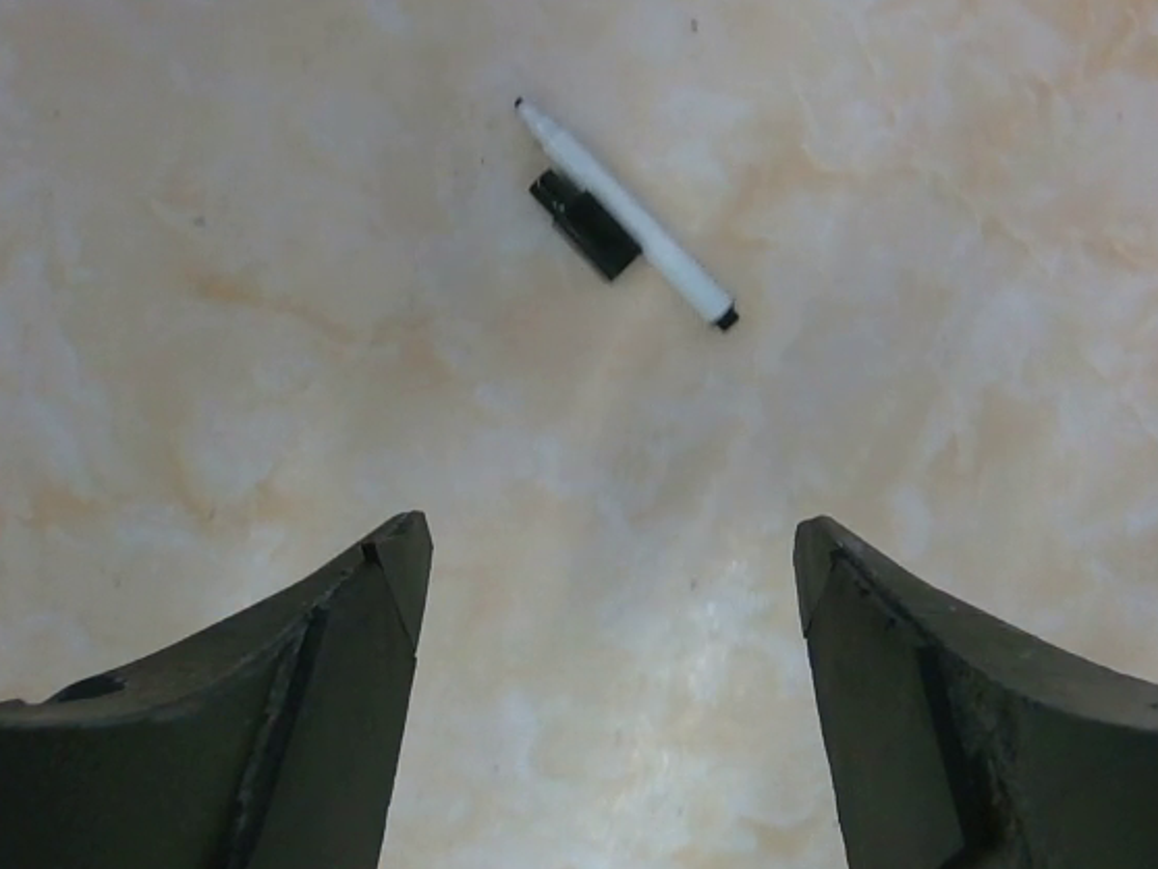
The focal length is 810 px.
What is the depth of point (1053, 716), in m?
0.063
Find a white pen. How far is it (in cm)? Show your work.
Pixel: (679, 268)
Edge pixels: (516, 102), (732, 323)
Size in pixels = sqrt((732 - 516)^2 + (323 - 102)^2) = 309 px
Actual size ≈ 8.4 cm
Depth = focal length * actual size / size in pixels = 810 * 8.4 / 309 = 22.0 cm
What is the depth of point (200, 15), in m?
0.207
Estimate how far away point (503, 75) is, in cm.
22.0
